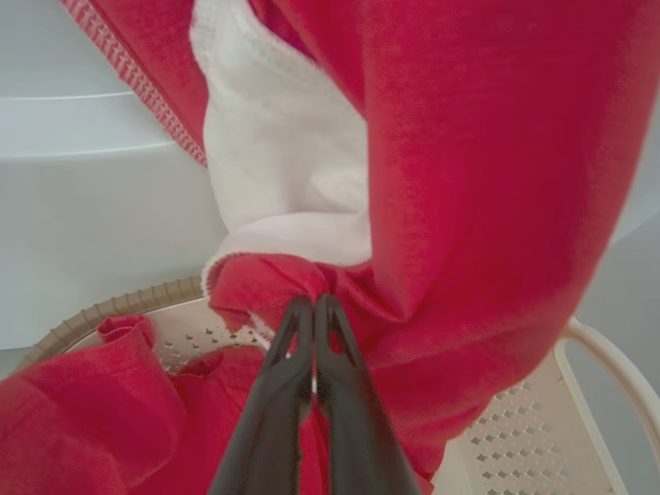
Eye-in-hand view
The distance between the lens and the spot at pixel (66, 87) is 12 cm.
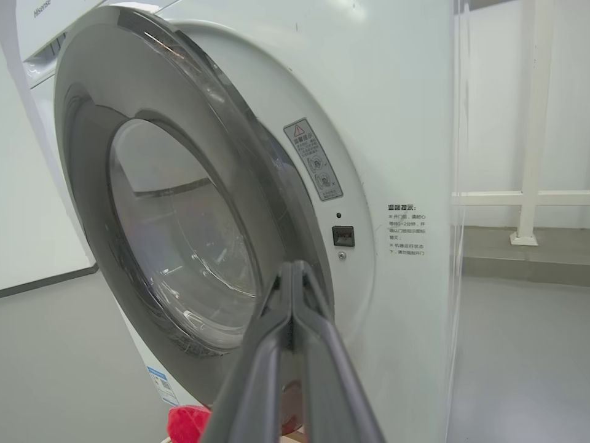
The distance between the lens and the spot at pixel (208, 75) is 18 cm.
